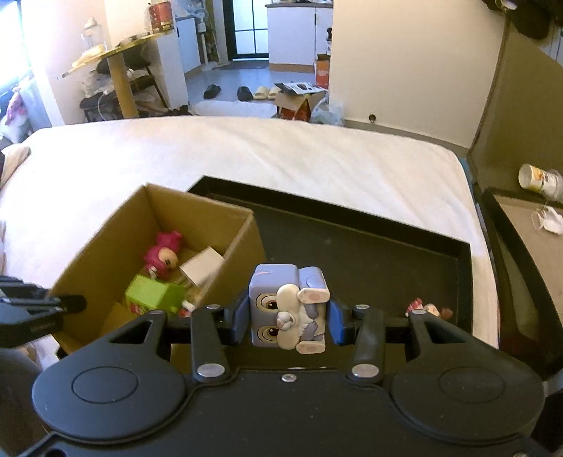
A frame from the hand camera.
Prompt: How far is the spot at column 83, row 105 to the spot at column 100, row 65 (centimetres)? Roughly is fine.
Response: 32

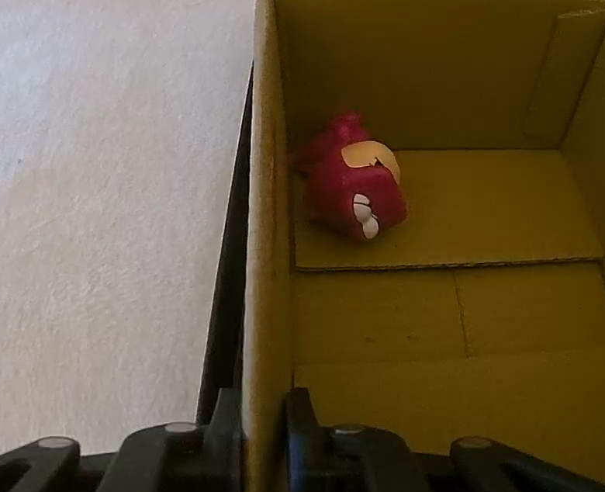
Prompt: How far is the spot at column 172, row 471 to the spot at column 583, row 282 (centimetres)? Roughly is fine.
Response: 19

